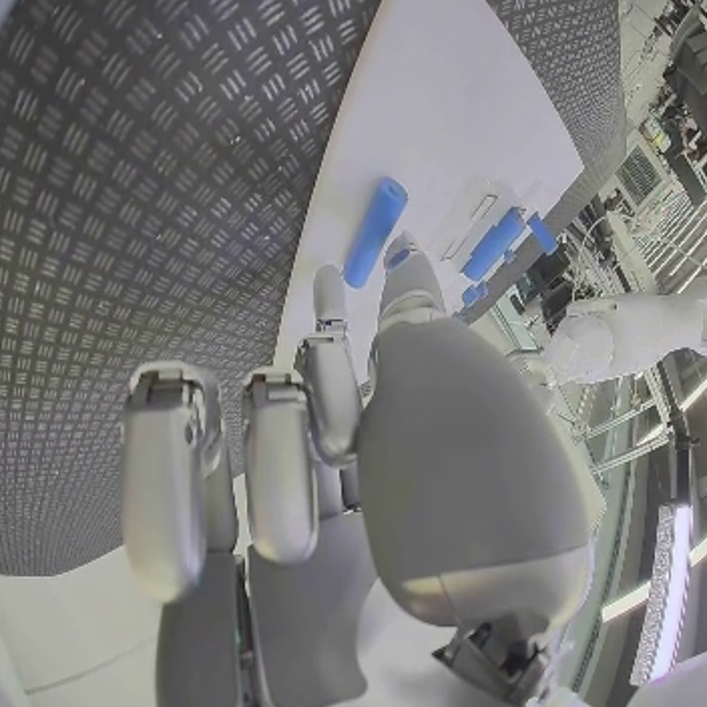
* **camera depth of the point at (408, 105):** 8.9 cm
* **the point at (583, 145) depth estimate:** 20.1 cm
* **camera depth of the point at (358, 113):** 8.5 cm
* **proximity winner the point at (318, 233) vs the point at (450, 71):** the point at (450, 71)
